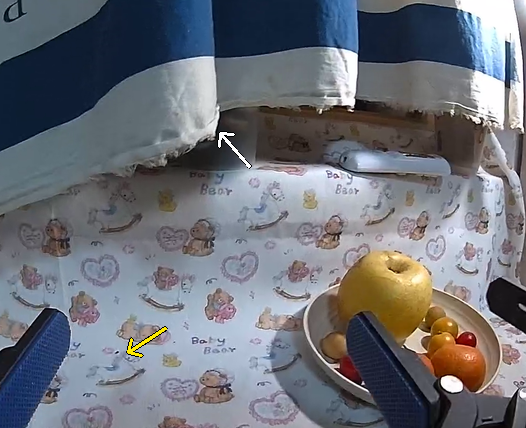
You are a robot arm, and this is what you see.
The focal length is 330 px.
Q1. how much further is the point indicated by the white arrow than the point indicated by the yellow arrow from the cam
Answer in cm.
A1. 4.0 cm

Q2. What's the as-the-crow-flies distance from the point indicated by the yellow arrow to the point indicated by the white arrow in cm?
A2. 21.1 cm

